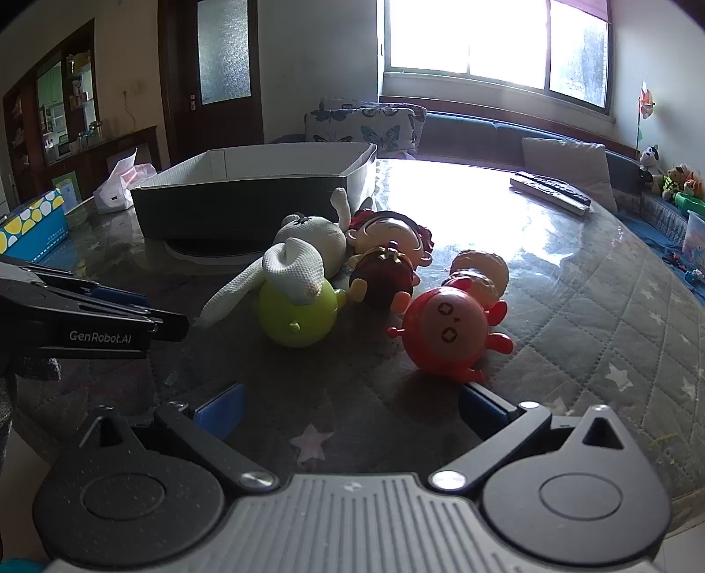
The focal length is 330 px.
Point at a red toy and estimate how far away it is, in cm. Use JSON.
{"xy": [444, 331], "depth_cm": 15.4}
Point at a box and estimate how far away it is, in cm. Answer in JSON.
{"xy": [233, 194], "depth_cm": 29.7}
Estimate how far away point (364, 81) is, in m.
1.683
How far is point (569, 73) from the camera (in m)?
1.793
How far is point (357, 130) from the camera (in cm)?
154.0
